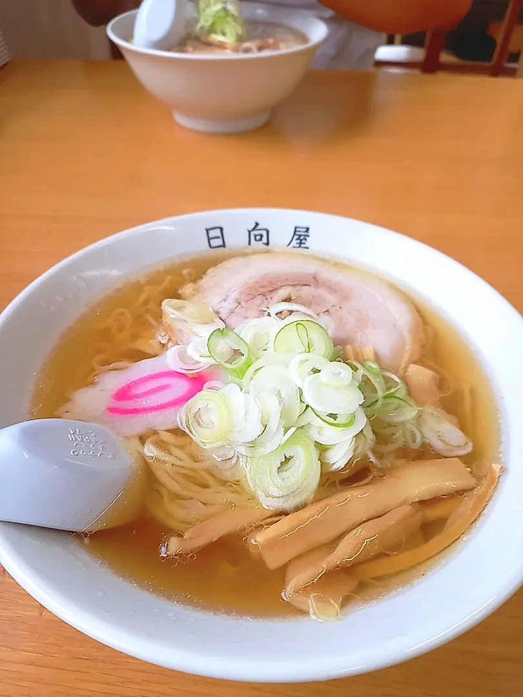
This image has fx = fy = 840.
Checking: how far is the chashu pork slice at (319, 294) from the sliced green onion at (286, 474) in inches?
3.8
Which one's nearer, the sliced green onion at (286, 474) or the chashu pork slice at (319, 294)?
sliced green onion
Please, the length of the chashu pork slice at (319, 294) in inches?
3.7
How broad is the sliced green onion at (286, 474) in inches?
1.0
